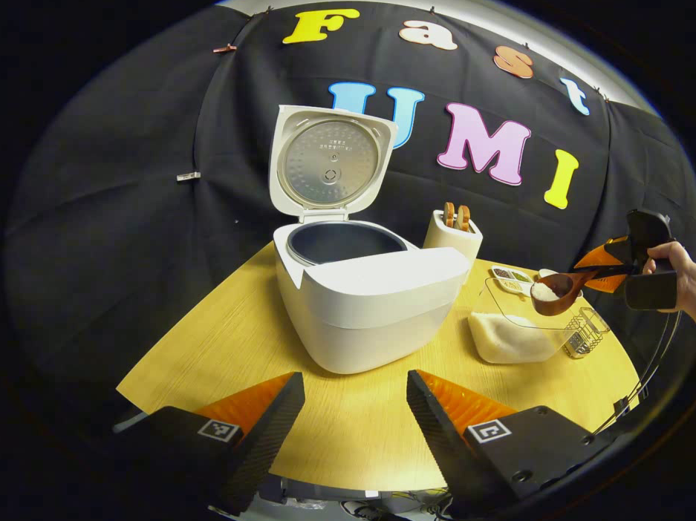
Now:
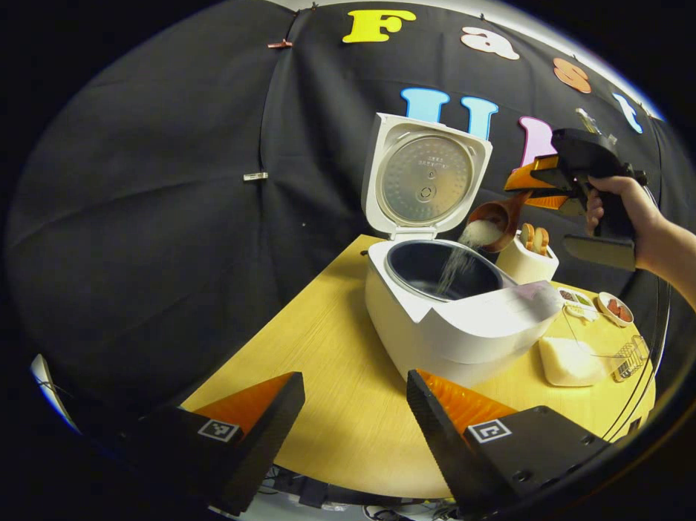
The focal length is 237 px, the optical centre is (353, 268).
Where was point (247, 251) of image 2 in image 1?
[183, 249]
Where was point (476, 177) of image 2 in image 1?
[383, 157]
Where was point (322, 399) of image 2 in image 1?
[235, 378]
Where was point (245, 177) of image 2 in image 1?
[179, 178]
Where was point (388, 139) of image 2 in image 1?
[288, 127]
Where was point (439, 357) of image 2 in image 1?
[324, 323]
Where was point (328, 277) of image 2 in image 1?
[251, 266]
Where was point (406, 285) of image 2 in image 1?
[301, 259]
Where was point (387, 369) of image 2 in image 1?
[297, 348]
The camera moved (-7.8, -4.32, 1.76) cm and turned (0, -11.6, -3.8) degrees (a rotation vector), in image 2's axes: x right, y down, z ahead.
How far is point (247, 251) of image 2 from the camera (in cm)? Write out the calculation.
In image 1: (183, 249)
Lens distortion: too large to triangulate
Estimated depth ≈ 81.2 cm
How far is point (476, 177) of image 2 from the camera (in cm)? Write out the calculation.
In image 1: (383, 157)
Lens distortion: too large to triangulate
Estimated depth ≈ 39.0 cm
